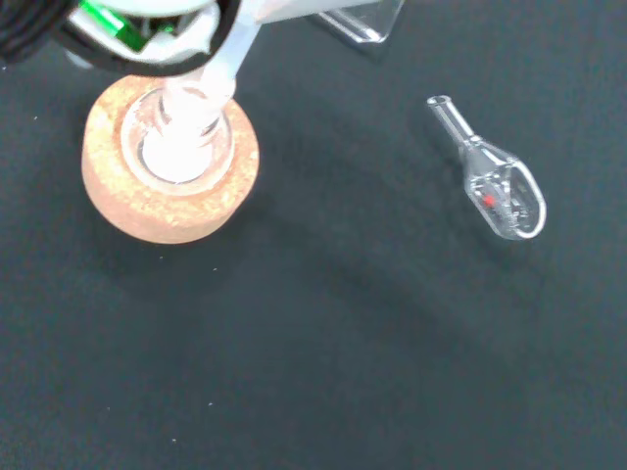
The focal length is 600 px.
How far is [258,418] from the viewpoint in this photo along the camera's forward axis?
284 mm

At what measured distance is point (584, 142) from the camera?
44.1cm

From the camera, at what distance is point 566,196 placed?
416mm

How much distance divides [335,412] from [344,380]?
17 millimetres

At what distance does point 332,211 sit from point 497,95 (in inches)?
6.53

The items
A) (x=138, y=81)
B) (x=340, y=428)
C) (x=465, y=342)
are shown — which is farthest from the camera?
(x=465, y=342)

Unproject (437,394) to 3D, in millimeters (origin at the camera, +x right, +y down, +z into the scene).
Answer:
(66, 86, 327)

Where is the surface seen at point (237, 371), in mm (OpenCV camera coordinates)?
(-38, 65, 287)

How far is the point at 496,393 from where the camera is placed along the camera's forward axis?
0.34m

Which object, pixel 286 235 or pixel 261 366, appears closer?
pixel 261 366

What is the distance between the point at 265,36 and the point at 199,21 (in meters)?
0.21

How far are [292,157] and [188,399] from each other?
0.14 meters

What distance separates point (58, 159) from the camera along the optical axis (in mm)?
283

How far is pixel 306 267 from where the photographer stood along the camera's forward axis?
0.32m

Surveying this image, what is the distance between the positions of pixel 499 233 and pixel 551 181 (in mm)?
69

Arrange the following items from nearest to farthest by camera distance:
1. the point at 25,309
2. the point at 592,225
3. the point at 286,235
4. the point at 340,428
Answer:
the point at 25,309 < the point at 340,428 < the point at 286,235 < the point at 592,225

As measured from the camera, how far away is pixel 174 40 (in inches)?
6.22

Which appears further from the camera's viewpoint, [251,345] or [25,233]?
[251,345]

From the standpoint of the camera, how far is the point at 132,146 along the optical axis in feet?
0.88

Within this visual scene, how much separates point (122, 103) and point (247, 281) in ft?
0.34

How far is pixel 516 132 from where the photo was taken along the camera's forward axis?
16.36 inches

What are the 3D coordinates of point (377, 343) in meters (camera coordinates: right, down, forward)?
(0.033, 0.058, 0.322)

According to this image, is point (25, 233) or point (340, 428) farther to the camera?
point (340, 428)
